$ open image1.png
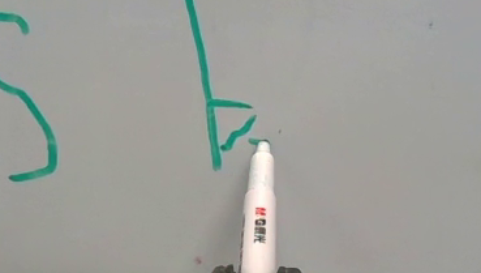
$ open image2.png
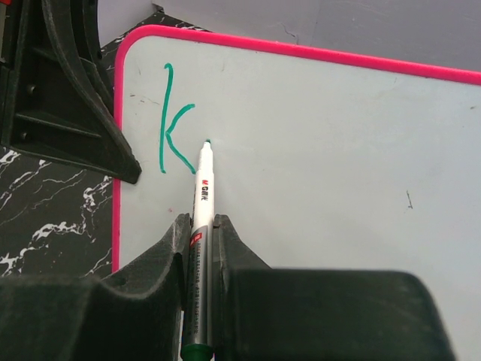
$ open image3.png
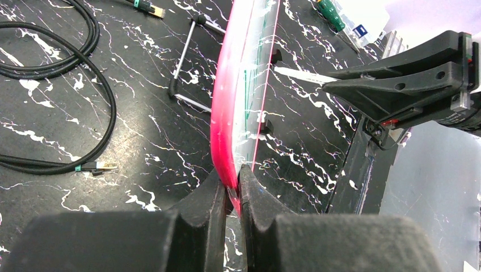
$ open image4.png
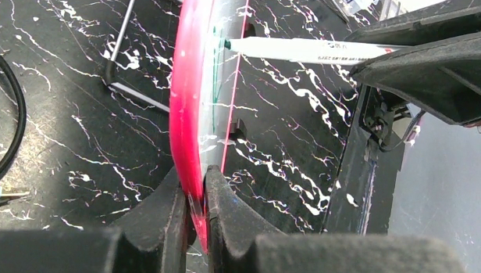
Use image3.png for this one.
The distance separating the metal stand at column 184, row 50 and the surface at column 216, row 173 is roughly 0.308 metres.
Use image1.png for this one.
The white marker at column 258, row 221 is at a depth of 0.157 metres.
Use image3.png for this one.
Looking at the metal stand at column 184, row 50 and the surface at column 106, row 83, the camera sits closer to the surface at column 106, row 83.
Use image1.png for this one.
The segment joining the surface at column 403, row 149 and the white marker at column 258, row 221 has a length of 0.076 metres.
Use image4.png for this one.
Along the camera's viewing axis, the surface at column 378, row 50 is 0.159 metres out.
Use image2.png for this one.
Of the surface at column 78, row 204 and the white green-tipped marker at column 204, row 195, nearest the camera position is the white green-tipped marker at column 204, row 195.
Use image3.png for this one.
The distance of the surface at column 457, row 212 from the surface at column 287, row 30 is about 0.652 metres.
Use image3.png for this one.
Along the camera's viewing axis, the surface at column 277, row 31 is 0.483 metres out.
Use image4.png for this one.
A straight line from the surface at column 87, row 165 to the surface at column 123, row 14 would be 0.172 metres long.
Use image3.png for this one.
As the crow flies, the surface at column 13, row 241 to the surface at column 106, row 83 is 0.190 metres.
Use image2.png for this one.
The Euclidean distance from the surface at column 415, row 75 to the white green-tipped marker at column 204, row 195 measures 0.122 metres.
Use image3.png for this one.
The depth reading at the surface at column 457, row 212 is 0.640 metres.
